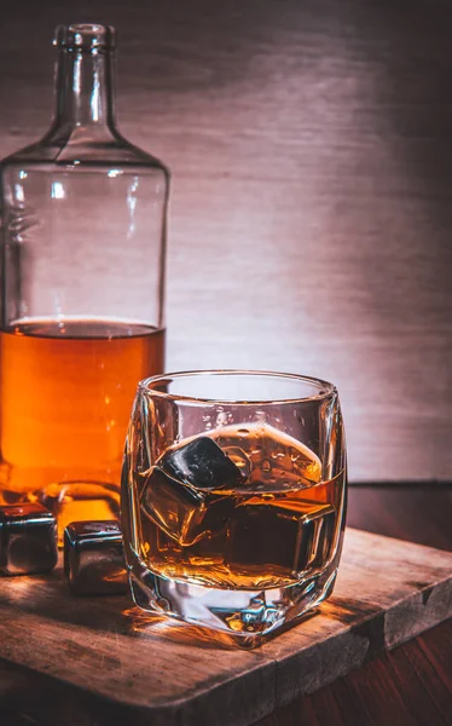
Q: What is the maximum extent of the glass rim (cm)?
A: 7.5 cm.
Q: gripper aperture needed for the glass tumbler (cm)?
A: 8.1 cm.
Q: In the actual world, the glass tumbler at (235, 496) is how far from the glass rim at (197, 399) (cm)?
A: 3.8 cm.
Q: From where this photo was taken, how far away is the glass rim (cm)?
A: 56.6 cm.
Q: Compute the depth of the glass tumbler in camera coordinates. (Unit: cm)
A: 55.6 cm.
